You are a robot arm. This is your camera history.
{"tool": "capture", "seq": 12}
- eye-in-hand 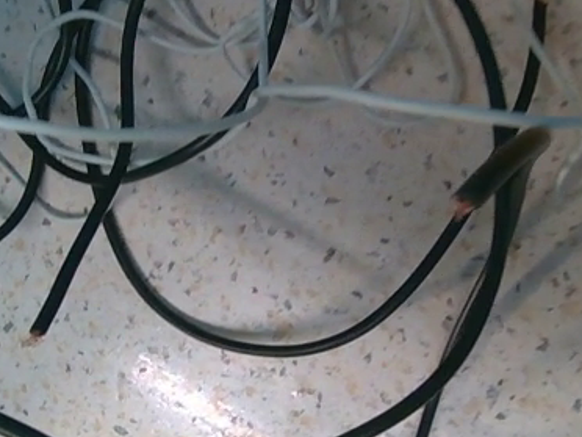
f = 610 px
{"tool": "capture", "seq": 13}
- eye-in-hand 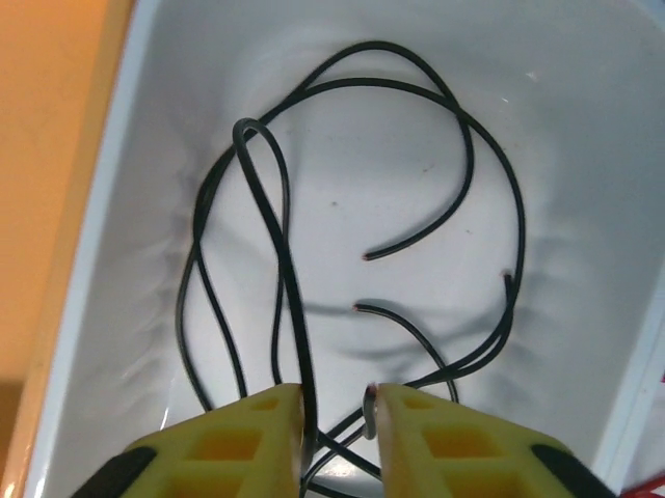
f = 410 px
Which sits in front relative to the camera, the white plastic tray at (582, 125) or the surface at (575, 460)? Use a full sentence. Comparing the white plastic tray at (582, 125) with the surface at (575, 460), the nearer to the camera is the surface at (575, 460).
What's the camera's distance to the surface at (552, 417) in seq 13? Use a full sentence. The distance from the camera to the surface at (552, 417) in seq 13 is 0.142 m.
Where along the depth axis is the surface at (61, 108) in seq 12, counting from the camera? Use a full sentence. Judging by eye, the surface at (61, 108) in seq 12 is 0.184 m from the camera.
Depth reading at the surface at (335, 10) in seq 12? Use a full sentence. The surface at (335, 10) in seq 12 lies at roughly 0.162 m from the camera.
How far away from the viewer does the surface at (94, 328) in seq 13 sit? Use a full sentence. The depth of the surface at (94, 328) in seq 13 is 0.117 m.
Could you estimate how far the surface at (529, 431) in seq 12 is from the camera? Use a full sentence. The photo places the surface at (529, 431) in seq 12 at a depth of 0.148 m.
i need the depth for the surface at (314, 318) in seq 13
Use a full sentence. The surface at (314, 318) in seq 13 appears at a camera distance of 0.177 m.
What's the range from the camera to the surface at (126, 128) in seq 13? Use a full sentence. The surface at (126, 128) in seq 13 is at a depth of 0.107 m.
